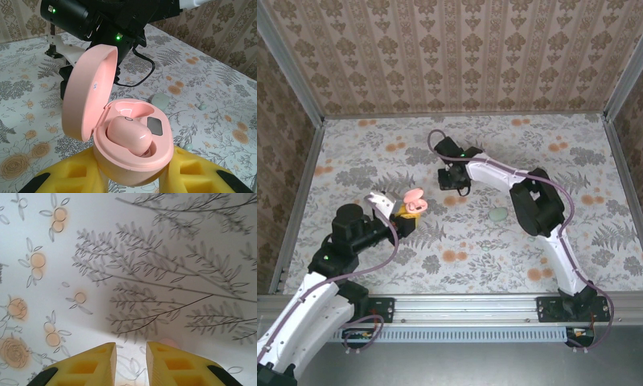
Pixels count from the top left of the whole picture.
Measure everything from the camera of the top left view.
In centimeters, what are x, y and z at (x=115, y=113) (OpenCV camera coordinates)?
(-0.8, 1.0, 9.0)

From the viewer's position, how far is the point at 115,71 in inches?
4.06

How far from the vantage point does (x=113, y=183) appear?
0.852 ft

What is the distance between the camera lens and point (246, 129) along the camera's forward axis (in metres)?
0.408

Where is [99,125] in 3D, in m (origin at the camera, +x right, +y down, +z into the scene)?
(-0.015, 0.014, 0.078)

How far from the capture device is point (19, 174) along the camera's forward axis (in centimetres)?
24.3

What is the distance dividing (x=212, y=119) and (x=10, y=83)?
1.679 feet

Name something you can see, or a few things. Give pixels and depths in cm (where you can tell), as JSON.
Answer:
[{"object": "lid", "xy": [90, 92]}, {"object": "pink charging case", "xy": [120, 168], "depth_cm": 6.1}]

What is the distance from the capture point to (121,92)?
0.418 m

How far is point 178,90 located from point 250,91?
28.2 centimetres

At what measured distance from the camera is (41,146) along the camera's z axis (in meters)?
0.279

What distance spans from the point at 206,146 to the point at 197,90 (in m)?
0.196

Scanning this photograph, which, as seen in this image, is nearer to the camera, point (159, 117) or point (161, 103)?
point (159, 117)

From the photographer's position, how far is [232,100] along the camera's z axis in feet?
1.604

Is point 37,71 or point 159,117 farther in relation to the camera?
point 37,71

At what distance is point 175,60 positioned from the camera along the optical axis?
0.597 m

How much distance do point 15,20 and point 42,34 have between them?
0.302 ft

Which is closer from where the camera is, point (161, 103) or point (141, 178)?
point (141, 178)
